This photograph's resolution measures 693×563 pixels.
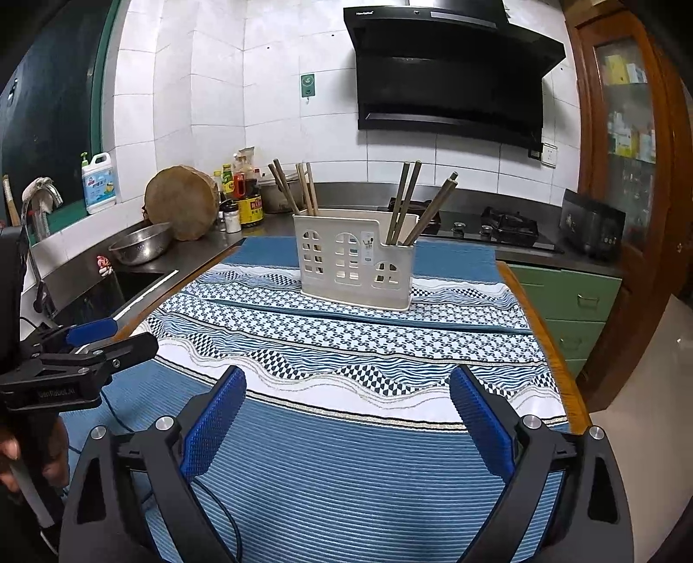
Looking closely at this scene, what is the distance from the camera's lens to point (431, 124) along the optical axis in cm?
97.3

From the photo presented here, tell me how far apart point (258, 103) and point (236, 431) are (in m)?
1.475

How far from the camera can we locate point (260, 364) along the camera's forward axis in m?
0.329

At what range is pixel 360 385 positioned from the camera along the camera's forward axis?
29.5 cm

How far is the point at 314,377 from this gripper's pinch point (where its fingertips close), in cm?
19.3

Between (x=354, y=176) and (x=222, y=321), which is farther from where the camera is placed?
(x=354, y=176)

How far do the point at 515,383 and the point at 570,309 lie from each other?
0.830 m

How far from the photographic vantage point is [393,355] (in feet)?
1.097

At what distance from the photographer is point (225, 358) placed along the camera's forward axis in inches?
13.22

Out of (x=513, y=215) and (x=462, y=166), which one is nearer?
(x=513, y=215)

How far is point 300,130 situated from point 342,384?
1.275 meters

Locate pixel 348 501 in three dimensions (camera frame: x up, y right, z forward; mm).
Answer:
(-176, 3, 177)

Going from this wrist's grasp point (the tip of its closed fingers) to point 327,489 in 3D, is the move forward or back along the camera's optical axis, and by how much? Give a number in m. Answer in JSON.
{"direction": "forward", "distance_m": 0.059}

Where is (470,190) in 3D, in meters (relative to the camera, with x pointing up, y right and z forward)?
(0.503, 0.600, 1.112)

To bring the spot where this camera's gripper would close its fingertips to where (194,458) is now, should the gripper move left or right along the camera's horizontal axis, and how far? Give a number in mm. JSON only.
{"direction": "left", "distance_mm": 47}

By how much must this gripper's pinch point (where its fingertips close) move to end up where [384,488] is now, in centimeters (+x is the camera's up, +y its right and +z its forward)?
(-13.2, 3.3, 5.7)

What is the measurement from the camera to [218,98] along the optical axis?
2.922 feet

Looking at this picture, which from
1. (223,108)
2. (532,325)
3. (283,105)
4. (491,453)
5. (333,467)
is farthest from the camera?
(283,105)

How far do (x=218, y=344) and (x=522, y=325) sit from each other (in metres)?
0.466

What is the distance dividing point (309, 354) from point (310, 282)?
15.2 centimetres

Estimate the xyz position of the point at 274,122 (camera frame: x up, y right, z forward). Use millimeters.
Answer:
(890, -366, 1135)

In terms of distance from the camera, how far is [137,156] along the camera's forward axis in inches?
30.75

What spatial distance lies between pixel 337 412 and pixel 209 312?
0.971 feet

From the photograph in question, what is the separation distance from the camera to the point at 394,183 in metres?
1.185

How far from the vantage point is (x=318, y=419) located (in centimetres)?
25.7

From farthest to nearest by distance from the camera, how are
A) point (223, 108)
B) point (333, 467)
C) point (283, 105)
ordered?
point (283, 105)
point (223, 108)
point (333, 467)

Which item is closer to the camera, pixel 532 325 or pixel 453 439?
pixel 453 439
